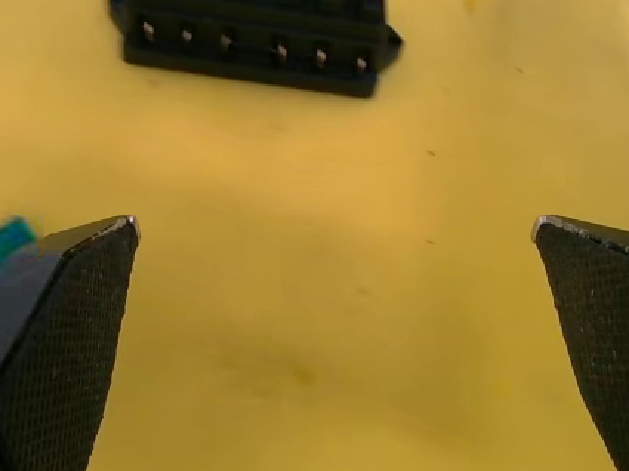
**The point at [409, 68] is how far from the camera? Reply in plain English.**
Looks like 0.230 metres.

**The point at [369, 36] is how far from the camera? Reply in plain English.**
Looks like 0.198 metres.

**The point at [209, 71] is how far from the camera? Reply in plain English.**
Looks like 0.199 metres.

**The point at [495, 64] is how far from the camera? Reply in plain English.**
Looks like 0.240 metres.

